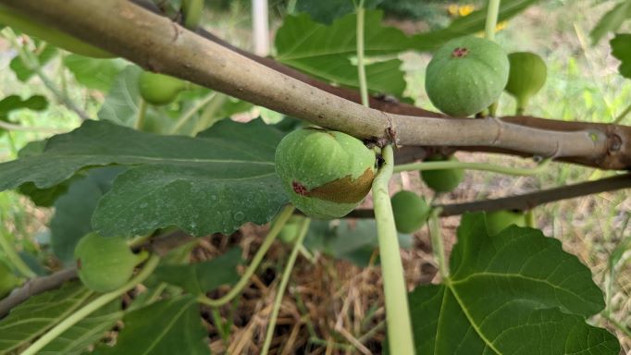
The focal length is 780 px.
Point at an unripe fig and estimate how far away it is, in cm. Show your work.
Position in the image: (325, 171)
Edges: (276, 150), (368, 190)
Apparent span = √((368 − 276)² + (190 − 150)²) = 100 px
Real span ≈ 4.0 cm
Distance = focal length × real span ÷ apparent span = 780 × 4.0 ÷ 100 = 31.2 cm
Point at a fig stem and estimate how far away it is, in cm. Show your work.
Position in the image: (474, 167)
Edges: (394, 167), (546, 167)
Apparent span = 546 − 394 = 152 px
Real span ≈ 7.9 cm
Distance = focal length × real span ÷ apparent span = 780 × 7.9 ÷ 152 = 40.5 cm
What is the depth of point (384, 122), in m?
0.324
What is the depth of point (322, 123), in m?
0.308
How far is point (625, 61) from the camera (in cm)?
55.6
